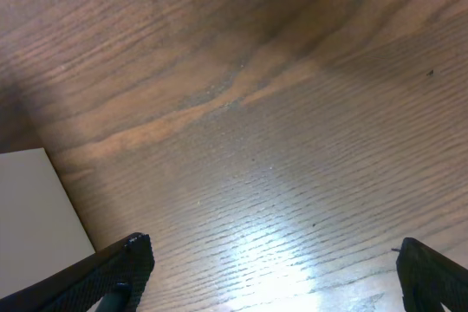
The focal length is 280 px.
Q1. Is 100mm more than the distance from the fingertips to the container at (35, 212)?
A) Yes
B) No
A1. B

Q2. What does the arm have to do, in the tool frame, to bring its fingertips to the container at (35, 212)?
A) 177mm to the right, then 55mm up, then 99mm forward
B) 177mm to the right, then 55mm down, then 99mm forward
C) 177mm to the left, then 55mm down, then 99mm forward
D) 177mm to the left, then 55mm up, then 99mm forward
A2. C

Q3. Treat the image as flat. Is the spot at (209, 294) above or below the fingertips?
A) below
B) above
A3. A

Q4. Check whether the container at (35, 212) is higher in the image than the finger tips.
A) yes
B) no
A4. A

